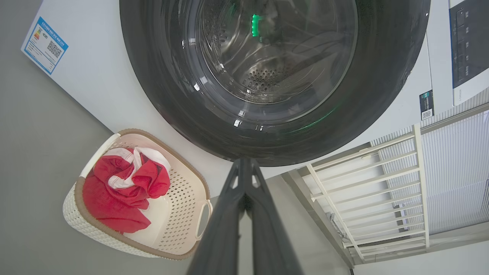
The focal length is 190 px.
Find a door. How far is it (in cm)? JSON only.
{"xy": [172, 95], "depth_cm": 41.6}
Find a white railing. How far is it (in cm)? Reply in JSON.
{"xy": [363, 183], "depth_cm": 144.9}
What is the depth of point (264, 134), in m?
0.428
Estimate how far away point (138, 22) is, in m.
0.352
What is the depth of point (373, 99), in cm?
33.3
